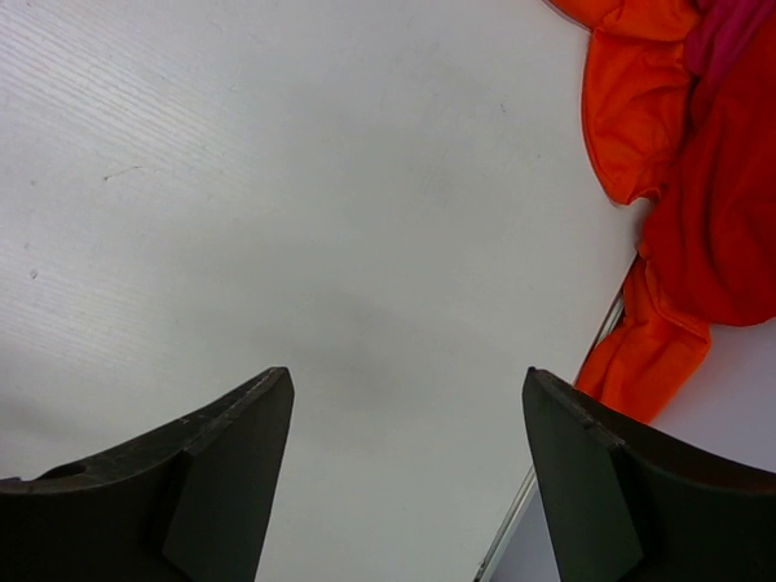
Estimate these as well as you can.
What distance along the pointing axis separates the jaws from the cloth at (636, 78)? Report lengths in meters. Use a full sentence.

The remaining forward travel before the fingers are even with the cloth at (636, 78) is 0.311 m.

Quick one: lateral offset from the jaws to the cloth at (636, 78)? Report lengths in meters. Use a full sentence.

To line the gripper up with the cloth at (636, 78), it needs to move 0.178 m right.

